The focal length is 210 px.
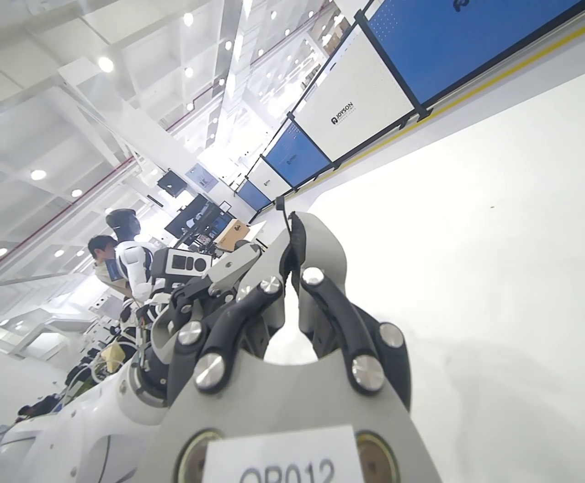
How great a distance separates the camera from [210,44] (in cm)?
385.8

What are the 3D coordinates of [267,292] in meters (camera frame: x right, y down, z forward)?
(-0.015, 0.026, 0.079)

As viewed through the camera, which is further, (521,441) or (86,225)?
(86,225)

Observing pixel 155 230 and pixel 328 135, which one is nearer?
pixel 328 135

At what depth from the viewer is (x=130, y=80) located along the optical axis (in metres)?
3.23

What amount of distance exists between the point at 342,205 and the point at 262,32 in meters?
5.74

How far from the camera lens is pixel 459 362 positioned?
17.0cm

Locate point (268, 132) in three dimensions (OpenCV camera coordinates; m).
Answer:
(-1.005, -2.459, 5.312)

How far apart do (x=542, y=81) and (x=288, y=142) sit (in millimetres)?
2477

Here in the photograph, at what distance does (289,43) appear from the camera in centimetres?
490.4

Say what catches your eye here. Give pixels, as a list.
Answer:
- zip tie [281, 207]

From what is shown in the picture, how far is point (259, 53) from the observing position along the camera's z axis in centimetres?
479.8

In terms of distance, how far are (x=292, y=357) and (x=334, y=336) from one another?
298 millimetres

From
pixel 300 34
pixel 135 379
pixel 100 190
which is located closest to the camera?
pixel 135 379

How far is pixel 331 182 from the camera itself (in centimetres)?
273.8

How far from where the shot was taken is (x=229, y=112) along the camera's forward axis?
16.781 feet

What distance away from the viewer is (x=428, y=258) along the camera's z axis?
0.840 ft

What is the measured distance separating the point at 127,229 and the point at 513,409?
6.099 ft
